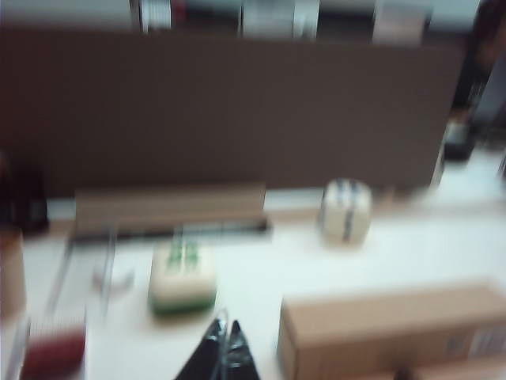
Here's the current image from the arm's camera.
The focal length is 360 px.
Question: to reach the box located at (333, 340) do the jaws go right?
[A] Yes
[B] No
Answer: [A]

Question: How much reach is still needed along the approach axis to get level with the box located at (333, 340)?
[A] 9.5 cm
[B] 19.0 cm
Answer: [B]

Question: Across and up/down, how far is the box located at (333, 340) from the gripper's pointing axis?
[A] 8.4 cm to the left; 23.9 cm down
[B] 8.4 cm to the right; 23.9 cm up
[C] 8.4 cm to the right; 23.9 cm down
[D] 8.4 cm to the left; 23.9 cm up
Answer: [C]

